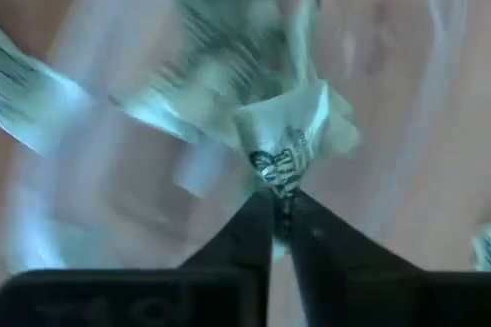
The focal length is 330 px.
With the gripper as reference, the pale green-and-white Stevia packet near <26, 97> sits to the left.
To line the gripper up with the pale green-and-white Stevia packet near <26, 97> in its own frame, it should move 0.083 meters left and 0.036 meters up.
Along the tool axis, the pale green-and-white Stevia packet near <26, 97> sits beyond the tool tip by 0.006 meters.
